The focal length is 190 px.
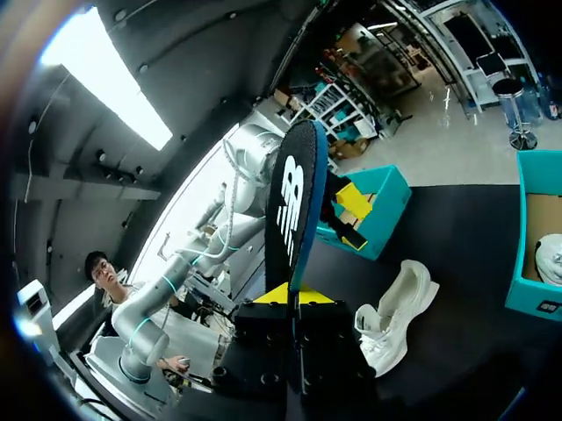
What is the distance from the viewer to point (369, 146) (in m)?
3.251

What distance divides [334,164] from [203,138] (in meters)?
3.461

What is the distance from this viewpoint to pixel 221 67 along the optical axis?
268.7 centimetres

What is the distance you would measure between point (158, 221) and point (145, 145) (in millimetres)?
2169

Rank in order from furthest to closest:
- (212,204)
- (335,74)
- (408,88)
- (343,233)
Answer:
(408,88), (335,74), (212,204), (343,233)

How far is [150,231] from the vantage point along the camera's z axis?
3.867 metres

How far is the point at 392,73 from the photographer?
3.386m

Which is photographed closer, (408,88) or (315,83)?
(315,83)

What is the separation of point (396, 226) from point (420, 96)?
13.962ft

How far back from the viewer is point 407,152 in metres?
2.117

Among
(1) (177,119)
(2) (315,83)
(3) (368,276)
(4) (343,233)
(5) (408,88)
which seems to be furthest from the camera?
(5) (408,88)

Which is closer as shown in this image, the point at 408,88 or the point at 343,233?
the point at 343,233

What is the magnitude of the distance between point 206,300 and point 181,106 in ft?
11.942

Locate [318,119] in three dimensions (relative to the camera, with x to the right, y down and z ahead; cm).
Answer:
(52.8, -217.6, 375.4)

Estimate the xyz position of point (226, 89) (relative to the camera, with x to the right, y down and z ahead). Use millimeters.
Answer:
(-1761, -3229, 3682)

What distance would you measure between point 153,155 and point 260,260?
378.1 cm

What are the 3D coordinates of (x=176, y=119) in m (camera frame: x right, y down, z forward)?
(-2.538, -2.072, 2.978)

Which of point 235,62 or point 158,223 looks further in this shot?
point 158,223

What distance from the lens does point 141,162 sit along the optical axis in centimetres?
279.2

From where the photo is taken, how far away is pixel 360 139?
3394 mm

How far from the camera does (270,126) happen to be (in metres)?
4.755

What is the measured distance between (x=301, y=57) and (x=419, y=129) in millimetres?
2595

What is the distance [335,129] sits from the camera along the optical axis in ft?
12.731
